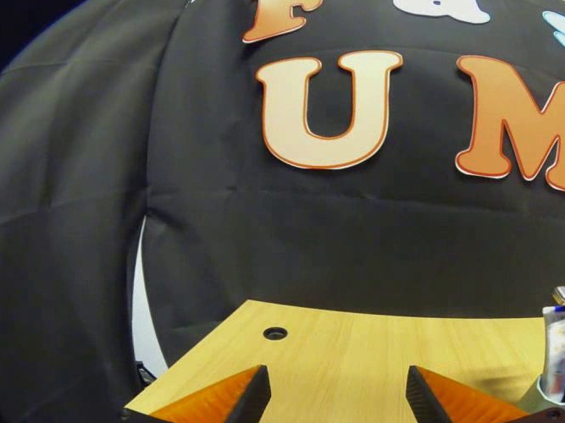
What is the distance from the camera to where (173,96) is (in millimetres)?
657

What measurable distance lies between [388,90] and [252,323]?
0.666 metres

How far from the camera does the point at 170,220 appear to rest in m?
0.669

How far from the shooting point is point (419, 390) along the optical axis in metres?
0.099

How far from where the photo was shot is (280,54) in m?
0.598

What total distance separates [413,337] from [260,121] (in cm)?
66.5

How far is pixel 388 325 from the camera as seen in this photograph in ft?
1.687

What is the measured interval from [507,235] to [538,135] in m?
0.286

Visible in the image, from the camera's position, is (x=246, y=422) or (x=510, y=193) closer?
(x=246, y=422)

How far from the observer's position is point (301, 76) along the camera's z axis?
586 mm

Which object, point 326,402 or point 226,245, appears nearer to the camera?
point 326,402

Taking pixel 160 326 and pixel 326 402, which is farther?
pixel 160 326

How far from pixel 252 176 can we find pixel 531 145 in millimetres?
667

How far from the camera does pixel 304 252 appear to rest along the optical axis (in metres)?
0.641

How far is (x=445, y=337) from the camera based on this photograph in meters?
0.426

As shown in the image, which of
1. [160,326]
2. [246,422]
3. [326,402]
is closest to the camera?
[246,422]

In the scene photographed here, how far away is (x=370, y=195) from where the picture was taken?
22.28 inches

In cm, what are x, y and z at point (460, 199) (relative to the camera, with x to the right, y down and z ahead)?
(37.4, -4.3, 49.0)

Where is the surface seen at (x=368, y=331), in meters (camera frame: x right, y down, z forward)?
(0.175, 0.288, 0.501)

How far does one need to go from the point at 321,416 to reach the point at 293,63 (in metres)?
0.813

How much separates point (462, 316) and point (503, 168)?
0.425 metres

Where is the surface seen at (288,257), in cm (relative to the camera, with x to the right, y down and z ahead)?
(1.3, 12.8, 65.7)

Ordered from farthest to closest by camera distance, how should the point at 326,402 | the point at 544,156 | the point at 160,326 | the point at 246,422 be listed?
the point at 160,326, the point at 544,156, the point at 326,402, the point at 246,422
